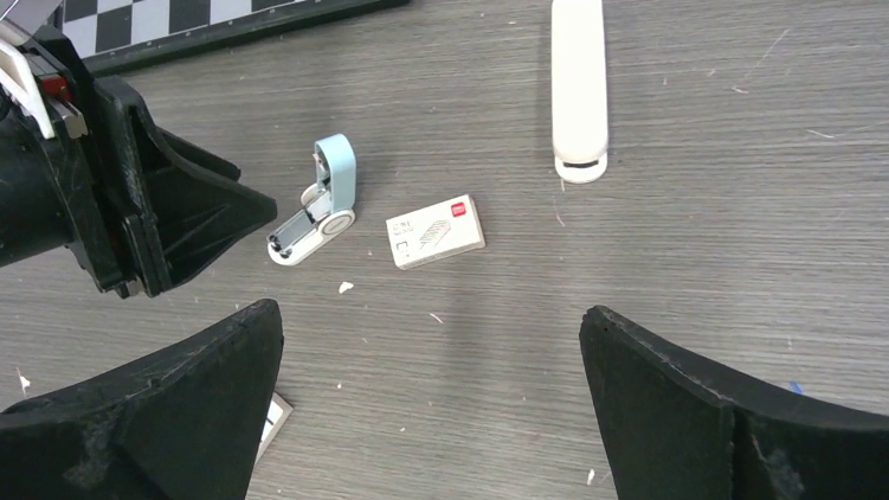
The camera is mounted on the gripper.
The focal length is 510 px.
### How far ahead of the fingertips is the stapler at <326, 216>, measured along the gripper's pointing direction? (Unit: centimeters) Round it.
14 cm.

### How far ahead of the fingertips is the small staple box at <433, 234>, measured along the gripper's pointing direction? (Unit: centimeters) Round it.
12 cm.

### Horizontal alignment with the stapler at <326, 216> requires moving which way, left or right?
Left.

